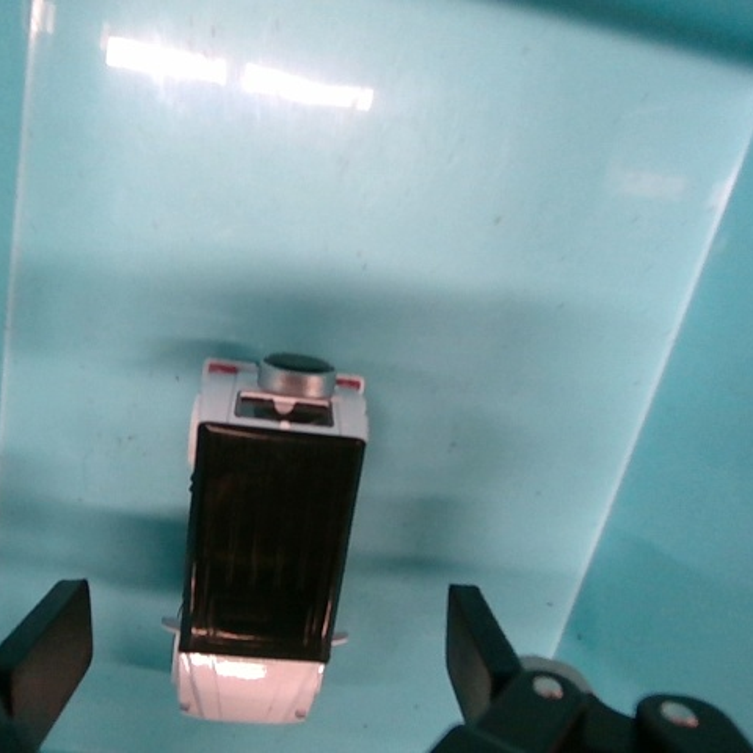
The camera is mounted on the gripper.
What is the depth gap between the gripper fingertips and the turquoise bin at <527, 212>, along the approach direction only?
40 millimetres
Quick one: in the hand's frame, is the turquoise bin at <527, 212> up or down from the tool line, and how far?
up by 108 millimetres
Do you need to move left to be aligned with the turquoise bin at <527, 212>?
nope
